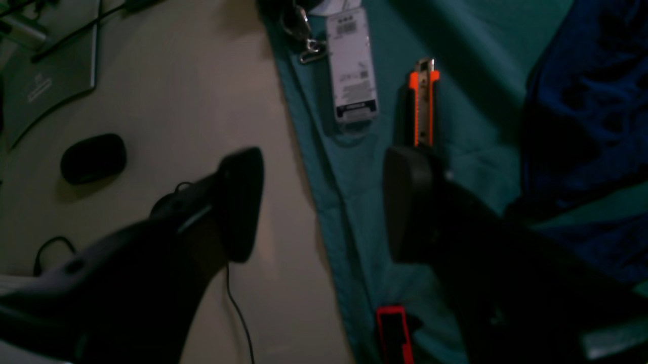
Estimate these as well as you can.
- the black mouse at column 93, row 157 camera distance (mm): 423
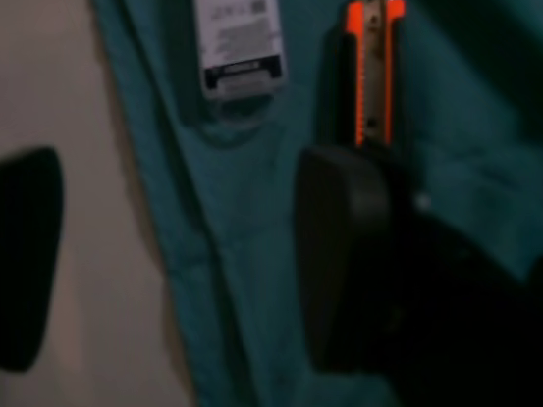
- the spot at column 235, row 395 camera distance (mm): 299
